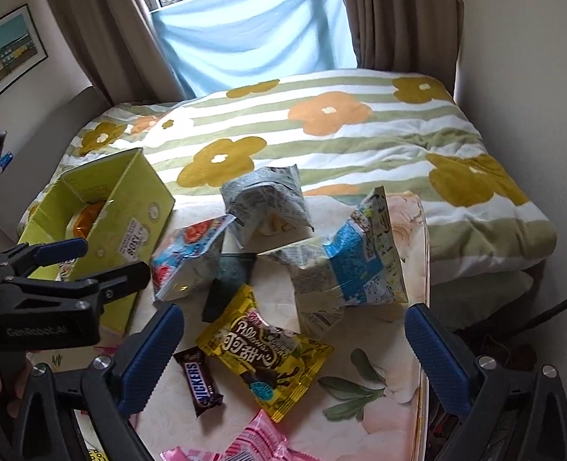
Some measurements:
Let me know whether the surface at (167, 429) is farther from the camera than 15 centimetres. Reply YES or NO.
YES
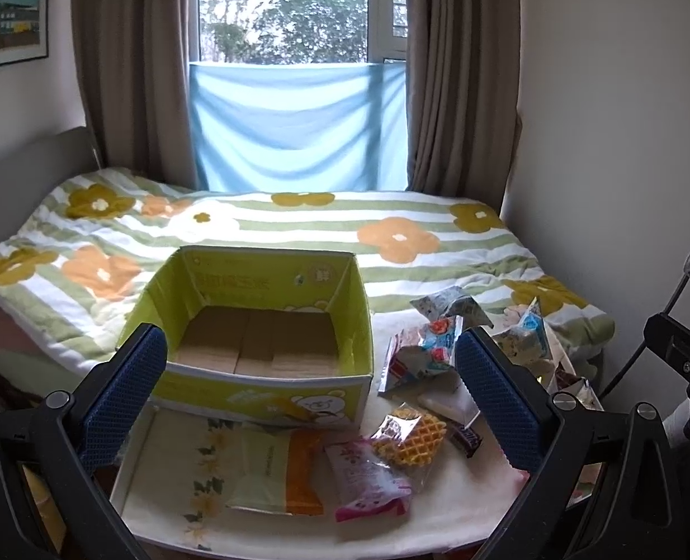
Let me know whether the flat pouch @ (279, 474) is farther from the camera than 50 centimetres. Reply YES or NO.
NO
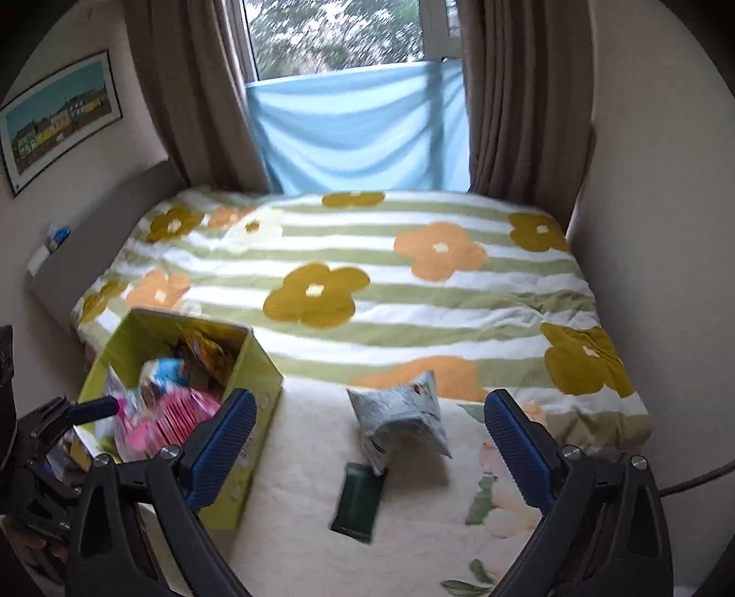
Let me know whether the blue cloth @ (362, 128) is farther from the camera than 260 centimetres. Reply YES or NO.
NO
